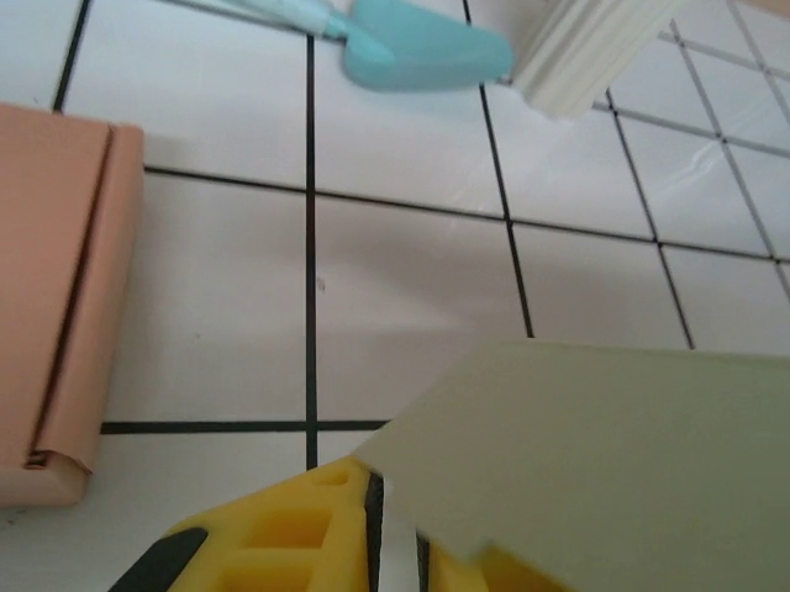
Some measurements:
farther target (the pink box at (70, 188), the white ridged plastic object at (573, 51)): the white ridged plastic object
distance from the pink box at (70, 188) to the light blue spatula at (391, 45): 18.6 centimetres
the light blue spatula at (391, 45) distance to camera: 26.0 centimetres
